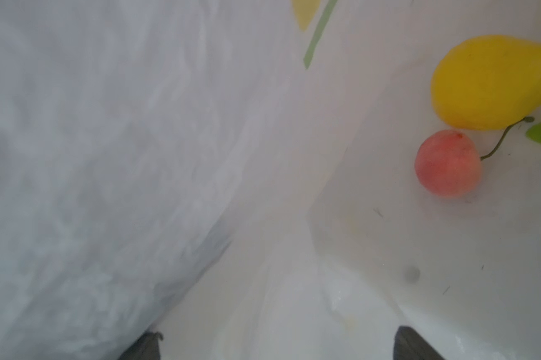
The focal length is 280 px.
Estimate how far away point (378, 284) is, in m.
0.206
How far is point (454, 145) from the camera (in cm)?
18.1
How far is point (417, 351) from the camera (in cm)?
8.0
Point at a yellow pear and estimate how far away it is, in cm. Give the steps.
Position in the image: (498, 75)
Opposite edges: (507, 36), (507, 126)
Size in the image = 126 - 36 = 90 px
Actual size: about 5.4 cm
Distance = focal length * actual size / size in the image = 280 * 5.4 / 90 = 16.8 cm
